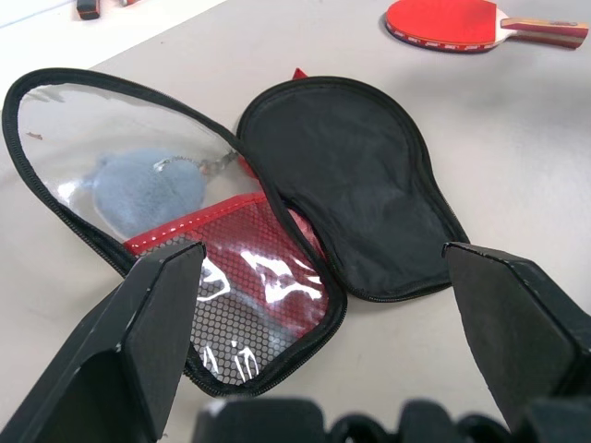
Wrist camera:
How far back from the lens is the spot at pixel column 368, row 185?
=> About 28.5 centimeters.
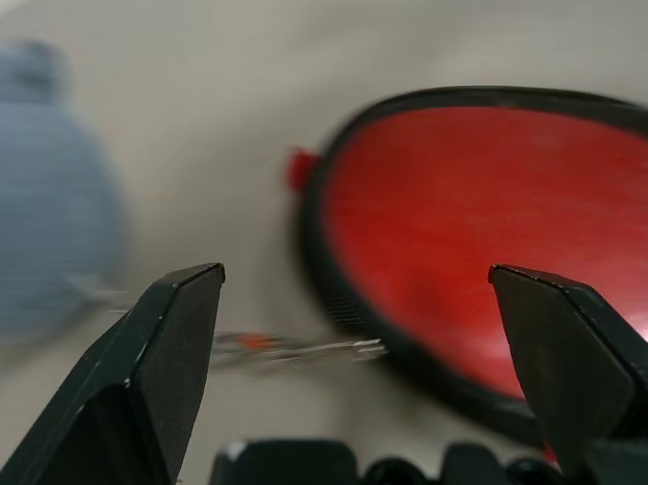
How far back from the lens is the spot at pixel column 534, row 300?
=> About 8.4 centimeters.
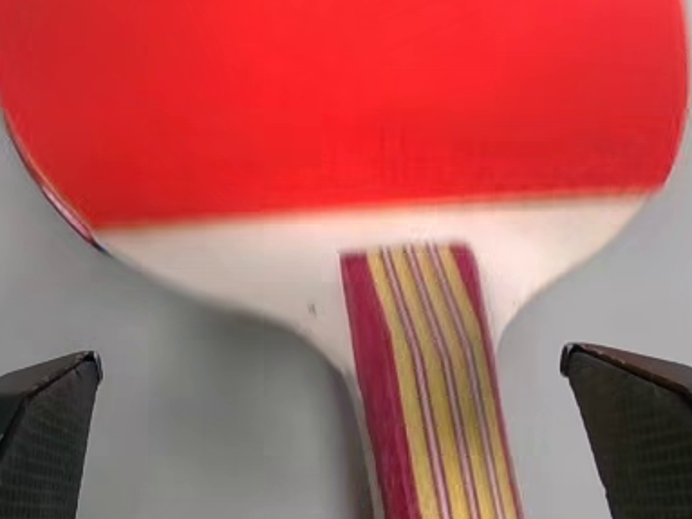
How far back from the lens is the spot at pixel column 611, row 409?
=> About 9.7 centimeters.
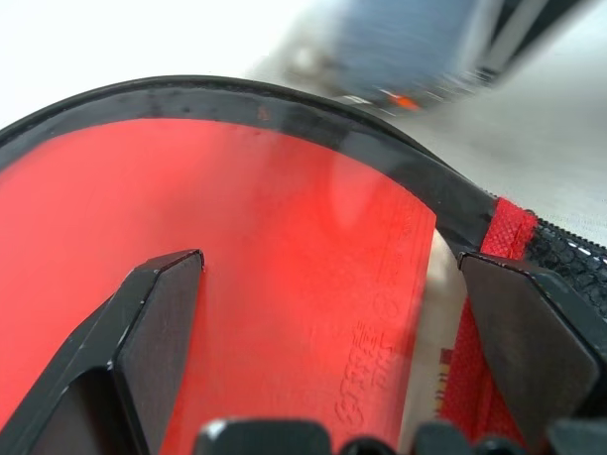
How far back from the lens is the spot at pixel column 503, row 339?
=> About 8.4 centimeters.
